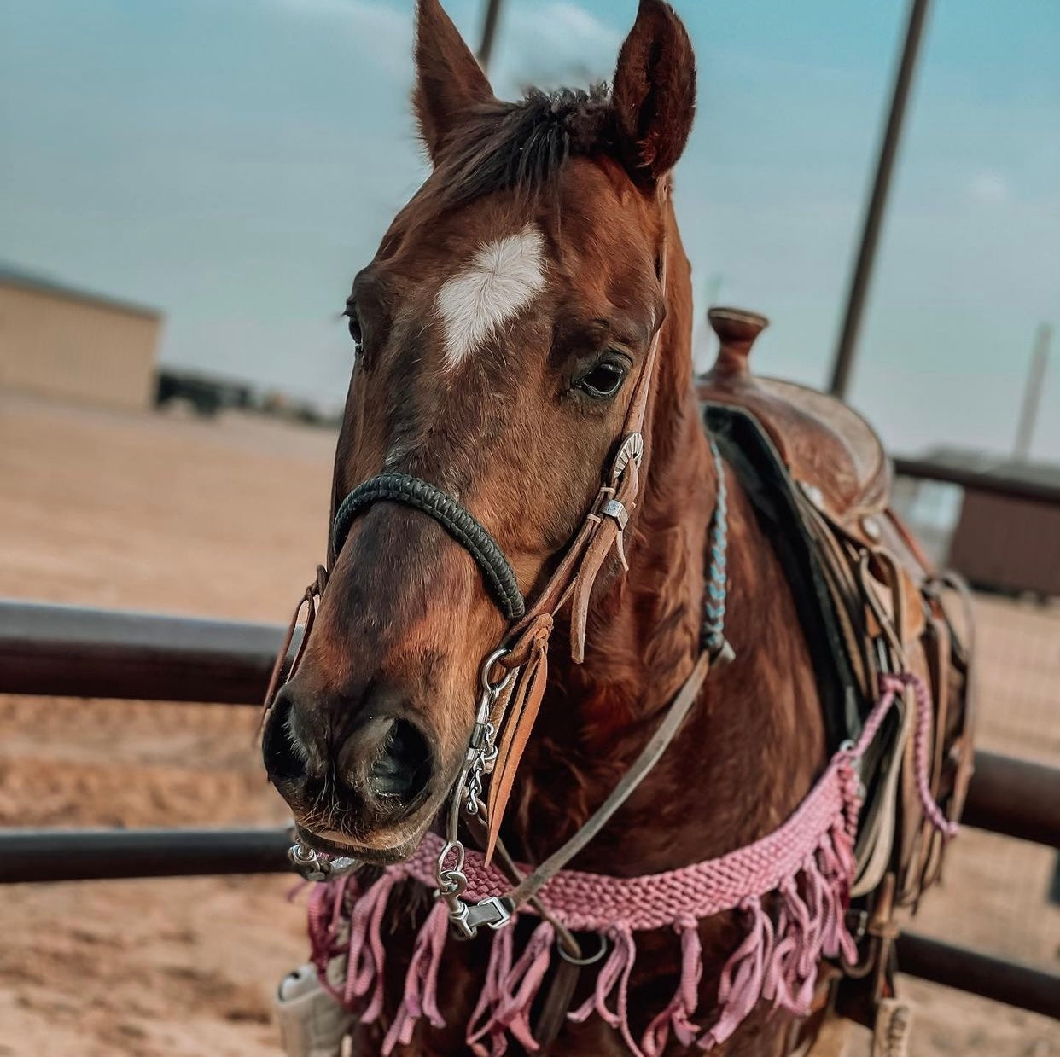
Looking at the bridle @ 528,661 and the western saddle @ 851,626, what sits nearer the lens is the bridle.
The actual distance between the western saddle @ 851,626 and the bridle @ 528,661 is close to 2 ft.
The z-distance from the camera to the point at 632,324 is 4 ft.
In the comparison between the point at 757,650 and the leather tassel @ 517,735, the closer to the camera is the leather tassel @ 517,735.
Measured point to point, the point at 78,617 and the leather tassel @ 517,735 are 2 ft apart.
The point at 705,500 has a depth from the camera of 5 ft.
